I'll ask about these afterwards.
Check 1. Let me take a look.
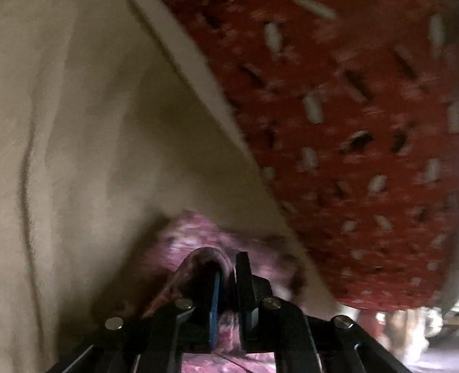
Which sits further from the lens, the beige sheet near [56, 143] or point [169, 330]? The beige sheet near [56, 143] is further.
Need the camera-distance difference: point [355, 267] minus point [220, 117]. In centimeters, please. It's 12.7 cm deeper.
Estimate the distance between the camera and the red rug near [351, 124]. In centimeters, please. Somewhere near 19.8 cm.
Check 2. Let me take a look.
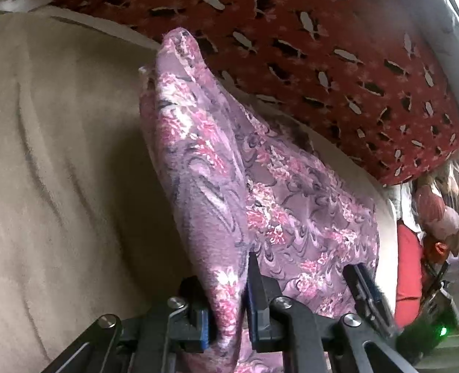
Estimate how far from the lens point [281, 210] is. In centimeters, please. Somewhere near 22.5 cm.
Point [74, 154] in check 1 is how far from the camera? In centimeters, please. About 11.6 cm.
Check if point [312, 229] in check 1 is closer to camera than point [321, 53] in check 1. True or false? False
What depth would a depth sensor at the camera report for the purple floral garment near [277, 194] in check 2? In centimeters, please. It's roughly 23.1 cm from the lens.
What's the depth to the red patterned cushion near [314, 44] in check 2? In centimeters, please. Somewhere near 26.7 cm.
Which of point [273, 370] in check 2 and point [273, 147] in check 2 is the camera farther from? Point [273, 147] in check 2, by depth.
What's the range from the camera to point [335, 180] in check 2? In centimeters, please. The depth is 31.1 cm.
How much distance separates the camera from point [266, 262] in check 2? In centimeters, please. Looks like 19.2 cm.
